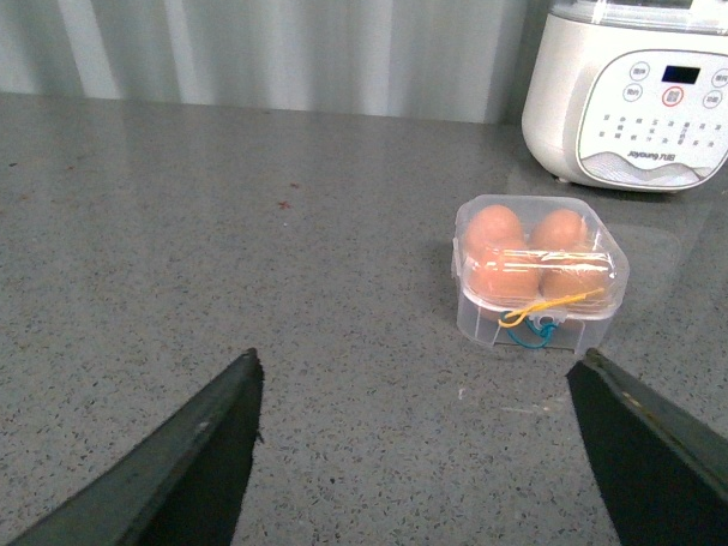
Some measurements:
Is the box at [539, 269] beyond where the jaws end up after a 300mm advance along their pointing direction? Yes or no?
No.

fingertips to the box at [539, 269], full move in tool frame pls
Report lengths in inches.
3.6in right; 2.9in down; 6.6in forward.

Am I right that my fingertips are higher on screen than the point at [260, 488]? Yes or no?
Yes.

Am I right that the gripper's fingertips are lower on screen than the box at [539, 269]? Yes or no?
Yes.

